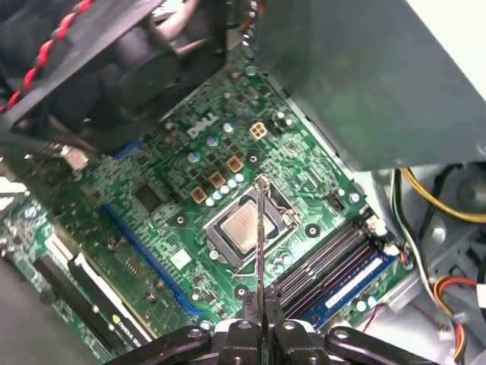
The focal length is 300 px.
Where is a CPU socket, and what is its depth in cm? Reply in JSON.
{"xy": [231, 230], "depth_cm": 23.4}
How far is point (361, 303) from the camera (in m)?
0.238
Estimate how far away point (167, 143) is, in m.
0.229
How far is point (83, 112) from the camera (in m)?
0.135
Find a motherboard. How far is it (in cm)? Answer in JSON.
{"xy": [150, 224], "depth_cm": 23.6}
